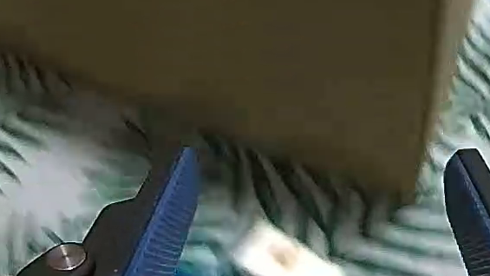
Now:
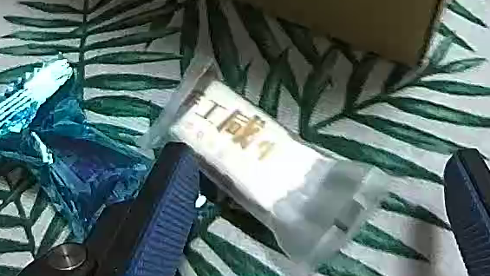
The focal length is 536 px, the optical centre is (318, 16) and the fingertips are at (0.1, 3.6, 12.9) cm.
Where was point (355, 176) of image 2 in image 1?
out of view
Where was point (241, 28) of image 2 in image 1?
[276, 176]
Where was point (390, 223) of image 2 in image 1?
out of view
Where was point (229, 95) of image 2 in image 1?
[272, 229]
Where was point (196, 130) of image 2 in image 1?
[251, 259]
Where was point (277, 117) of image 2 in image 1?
[309, 244]
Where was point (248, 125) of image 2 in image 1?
[288, 250]
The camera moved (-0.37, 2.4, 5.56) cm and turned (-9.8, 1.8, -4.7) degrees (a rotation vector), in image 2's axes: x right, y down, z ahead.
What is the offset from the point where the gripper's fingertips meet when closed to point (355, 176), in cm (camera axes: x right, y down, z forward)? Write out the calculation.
In image 1: out of view, so can't triangulate
Depth by eye ≈ 13.8 cm
Right of the camera ≈ 1.0 cm
Down from the camera ≈ 4.3 cm
Offset = (right, down, depth) − fingertips = (1.0, 4.3, 13.8) − (0.1, 3.6, 12.9) = (0.9, 0.7, 0.9) cm
Would closing now pinch that exact spot? maybe
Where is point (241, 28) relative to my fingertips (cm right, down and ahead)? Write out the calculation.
In image 1: (276, 176)
Lens distortion: too large to triangulate
Depth by eye ≈ 17.7 cm
Right of the camera = (x − centre x) × depth / focal length = (241 − 318) × 17.7 / 536 = -2.5 cm
Down from the camera = (y − centre y) × depth / focal length = (28 − 16) × 17.7 / 536 = 0.4 cm
Offset = (right, down, depth) − fingertips = (-2.5, 0.4, 17.7) − (0.1, 3.6, 12.9) = (-2.6, -3.2, 4.8) cm
Would closing now pinch that exact spot? no
